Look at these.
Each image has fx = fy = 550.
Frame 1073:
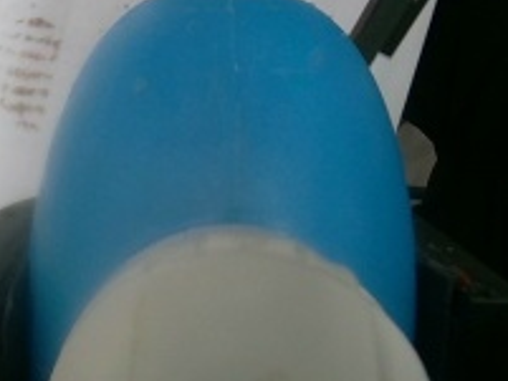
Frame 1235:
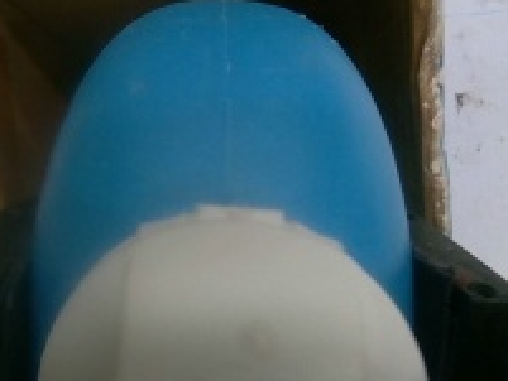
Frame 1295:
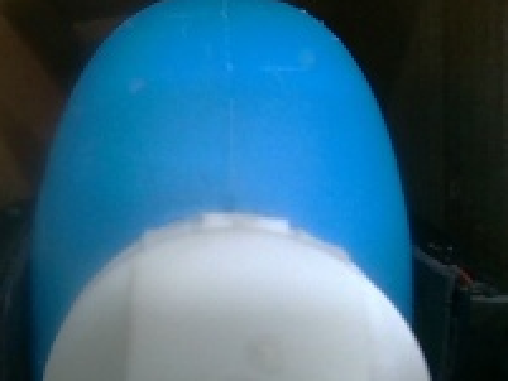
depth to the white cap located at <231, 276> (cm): 6.0
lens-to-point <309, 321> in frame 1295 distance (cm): 5.9
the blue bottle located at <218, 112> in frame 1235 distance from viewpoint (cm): 7.3
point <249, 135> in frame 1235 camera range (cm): 7.3
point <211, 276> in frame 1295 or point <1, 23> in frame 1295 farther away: point <1, 23> in frame 1295
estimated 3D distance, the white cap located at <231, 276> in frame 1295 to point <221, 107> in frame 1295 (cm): 2.2
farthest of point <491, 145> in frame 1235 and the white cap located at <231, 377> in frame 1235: point <491, 145> in frame 1235
